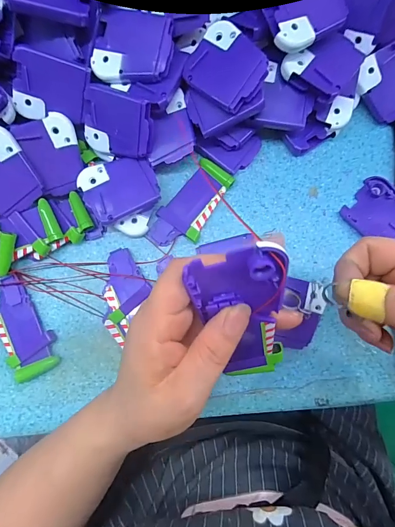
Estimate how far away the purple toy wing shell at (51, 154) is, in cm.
27.7
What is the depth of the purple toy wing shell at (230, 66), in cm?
24.9
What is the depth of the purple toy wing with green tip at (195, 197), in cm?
29.5
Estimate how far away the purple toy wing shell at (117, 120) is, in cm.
26.5
